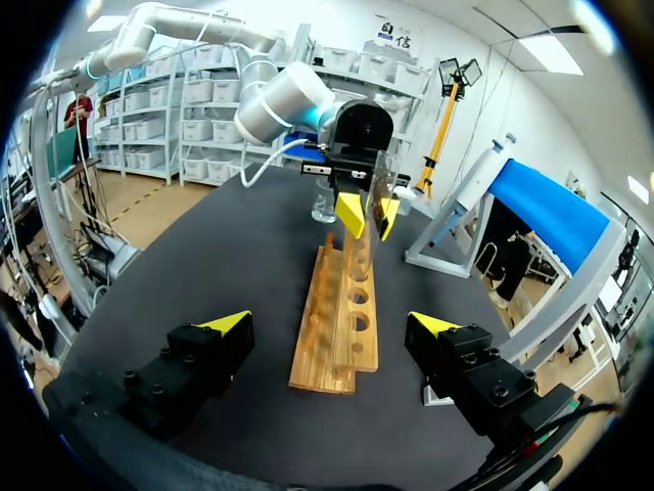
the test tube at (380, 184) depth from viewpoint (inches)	6.5
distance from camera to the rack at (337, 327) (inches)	6.6
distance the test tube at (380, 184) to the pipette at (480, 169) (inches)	8.2
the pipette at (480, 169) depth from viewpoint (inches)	9.9
